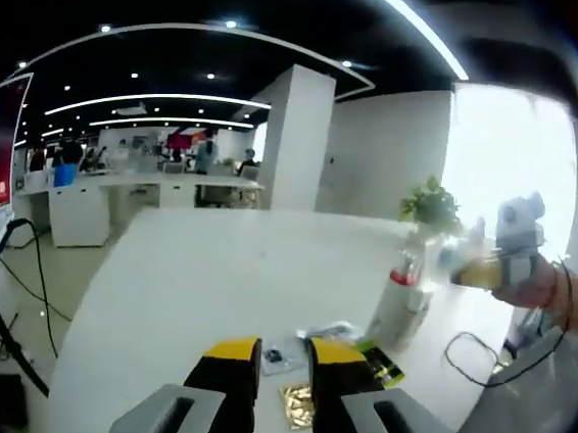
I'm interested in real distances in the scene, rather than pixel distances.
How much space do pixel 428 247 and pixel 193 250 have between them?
22.05 inches

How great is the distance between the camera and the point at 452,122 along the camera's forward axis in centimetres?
174.1

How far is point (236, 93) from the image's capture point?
413.3 centimetres

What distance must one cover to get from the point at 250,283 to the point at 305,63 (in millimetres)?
3227

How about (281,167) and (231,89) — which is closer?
(281,167)

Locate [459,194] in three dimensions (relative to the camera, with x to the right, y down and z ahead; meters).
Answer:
(1.809, -0.291, 1.776)

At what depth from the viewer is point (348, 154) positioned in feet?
10.384

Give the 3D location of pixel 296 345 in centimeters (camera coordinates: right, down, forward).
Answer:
(1.2, 19.6, 28.8)

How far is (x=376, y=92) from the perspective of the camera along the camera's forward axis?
261.8 cm

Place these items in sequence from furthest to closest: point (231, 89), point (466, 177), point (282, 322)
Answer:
point (231, 89) > point (466, 177) > point (282, 322)

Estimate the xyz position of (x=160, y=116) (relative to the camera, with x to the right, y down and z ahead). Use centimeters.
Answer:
(-340.1, -279.1, 463.8)

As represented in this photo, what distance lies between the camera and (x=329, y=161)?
11.707 ft

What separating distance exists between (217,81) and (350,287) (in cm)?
439.7

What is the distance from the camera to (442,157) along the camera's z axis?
190.4 cm

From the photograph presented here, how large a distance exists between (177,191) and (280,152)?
133.6 cm

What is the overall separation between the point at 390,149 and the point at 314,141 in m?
1.027

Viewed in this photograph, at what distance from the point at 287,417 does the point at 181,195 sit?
232.5 centimetres

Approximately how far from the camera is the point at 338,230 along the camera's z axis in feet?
3.314

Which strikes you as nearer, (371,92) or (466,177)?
(466,177)

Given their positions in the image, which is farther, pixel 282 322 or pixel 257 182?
pixel 257 182

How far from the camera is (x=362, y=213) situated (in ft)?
9.641

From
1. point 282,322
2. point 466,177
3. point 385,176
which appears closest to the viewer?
point 282,322

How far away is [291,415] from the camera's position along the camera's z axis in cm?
16.8
